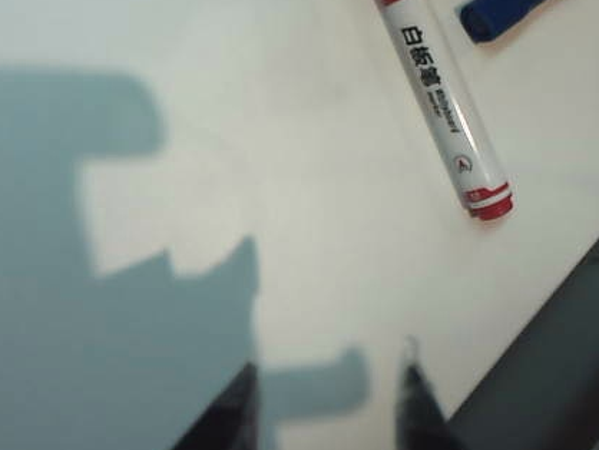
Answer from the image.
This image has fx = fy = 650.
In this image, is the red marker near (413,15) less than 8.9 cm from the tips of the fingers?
no

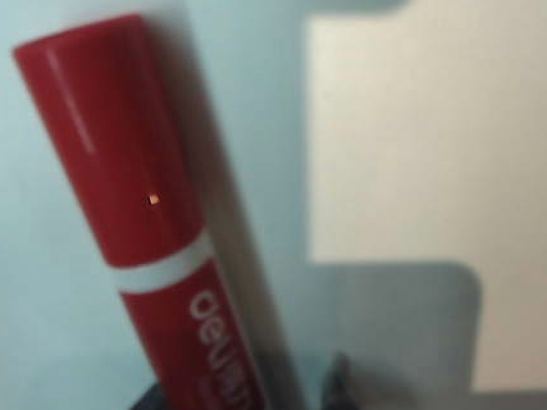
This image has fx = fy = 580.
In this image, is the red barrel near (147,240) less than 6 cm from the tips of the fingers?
yes

